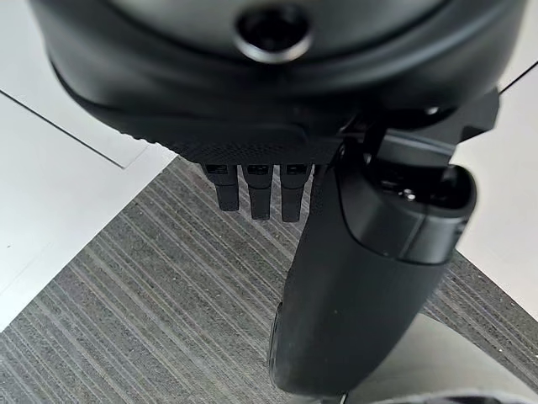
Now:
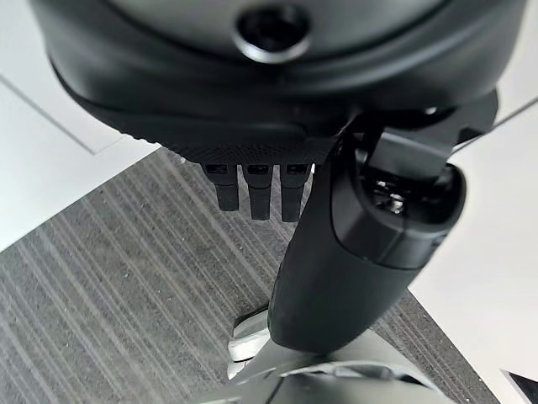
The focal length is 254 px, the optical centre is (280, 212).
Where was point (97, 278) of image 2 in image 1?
[149, 285]
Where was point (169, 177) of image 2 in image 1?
[196, 179]
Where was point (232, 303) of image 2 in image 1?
[278, 291]
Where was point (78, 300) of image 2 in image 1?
[135, 308]
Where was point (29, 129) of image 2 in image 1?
[61, 154]
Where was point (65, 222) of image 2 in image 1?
[109, 238]
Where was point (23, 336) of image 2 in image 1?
[91, 348]
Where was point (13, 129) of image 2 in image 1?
[47, 156]
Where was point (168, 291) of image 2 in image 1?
[216, 288]
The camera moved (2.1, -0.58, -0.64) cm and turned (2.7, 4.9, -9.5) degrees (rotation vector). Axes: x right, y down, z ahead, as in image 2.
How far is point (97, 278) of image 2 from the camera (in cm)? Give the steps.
In image 1: (149, 285)
Lens distortion: small
With the camera's turn undone = (149, 285) rotated by (-2.7, -4.9, 9.5) degrees = (106, 276)
Shift in x = 106 − 97 = 9 px, too small to triangulate
Estimated depth ≈ 51.5 cm
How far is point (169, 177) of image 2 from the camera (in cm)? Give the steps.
In image 1: (196, 179)
Lens distortion: small
With the camera's turn undone = (196, 179) rotated by (-2.7, -4.9, 9.5) degrees = (178, 175)
Shift in x = 178 − 169 = 9 px, too small to triangulate
Estimated depth ≈ 57.2 cm
